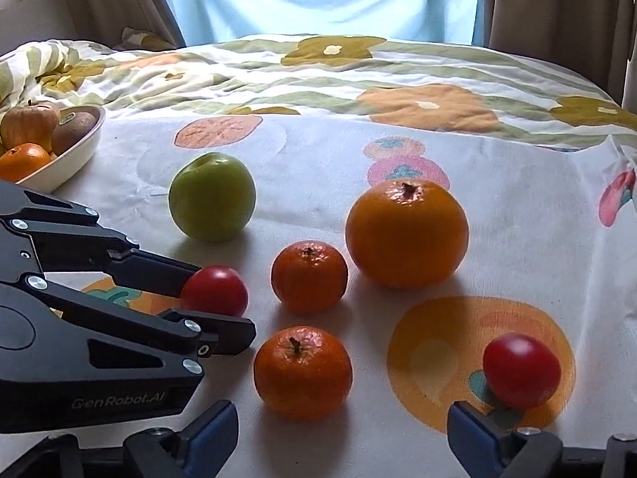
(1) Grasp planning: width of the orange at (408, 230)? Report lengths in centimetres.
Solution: 6.0 centimetres
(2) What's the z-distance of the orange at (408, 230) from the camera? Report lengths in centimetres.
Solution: 20.1 centimetres
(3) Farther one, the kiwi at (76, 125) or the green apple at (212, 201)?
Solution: The kiwi
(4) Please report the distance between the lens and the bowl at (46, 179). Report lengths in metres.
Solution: 0.306 metres
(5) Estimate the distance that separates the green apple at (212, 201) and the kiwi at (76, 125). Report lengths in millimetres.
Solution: 234 millimetres
